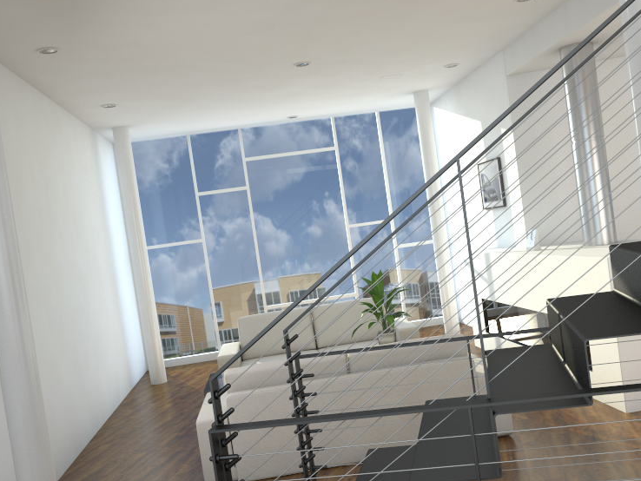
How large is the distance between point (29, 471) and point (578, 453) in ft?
7.91

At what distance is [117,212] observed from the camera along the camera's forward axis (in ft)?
25.6

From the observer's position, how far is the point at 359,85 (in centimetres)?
671

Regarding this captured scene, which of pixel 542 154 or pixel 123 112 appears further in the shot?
pixel 123 112

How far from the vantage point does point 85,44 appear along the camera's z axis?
436 centimetres

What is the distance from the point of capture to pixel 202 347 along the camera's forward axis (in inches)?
325

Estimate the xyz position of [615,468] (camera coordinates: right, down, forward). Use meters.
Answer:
(1.28, 0.99, 3.27)

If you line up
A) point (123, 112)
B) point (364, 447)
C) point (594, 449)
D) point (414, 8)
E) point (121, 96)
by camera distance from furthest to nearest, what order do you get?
point (123, 112) > point (121, 96) > point (414, 8) > point (364, 447) > point (594, 449)

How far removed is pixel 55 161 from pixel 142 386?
2551 mm

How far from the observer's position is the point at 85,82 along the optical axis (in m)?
5.24

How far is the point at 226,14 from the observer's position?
4145 mm

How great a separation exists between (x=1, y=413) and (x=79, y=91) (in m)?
2.64

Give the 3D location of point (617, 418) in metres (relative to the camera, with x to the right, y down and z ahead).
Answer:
(1.56, 0.94, 3.99)

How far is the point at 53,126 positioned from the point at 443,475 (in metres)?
4.45

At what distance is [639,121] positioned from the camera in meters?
3.38

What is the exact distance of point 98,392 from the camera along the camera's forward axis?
5724 mm

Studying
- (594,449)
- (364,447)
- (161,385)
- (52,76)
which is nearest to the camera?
(594,449)

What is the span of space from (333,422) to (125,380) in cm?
351

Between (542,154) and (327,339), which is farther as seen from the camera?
(327,339)

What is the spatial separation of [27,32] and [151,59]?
38.5 inches

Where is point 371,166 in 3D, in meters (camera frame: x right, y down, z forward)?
(0.56, -0.81, 8.43)

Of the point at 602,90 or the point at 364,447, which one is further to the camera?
the point at 602,90

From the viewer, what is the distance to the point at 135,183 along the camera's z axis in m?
7.19
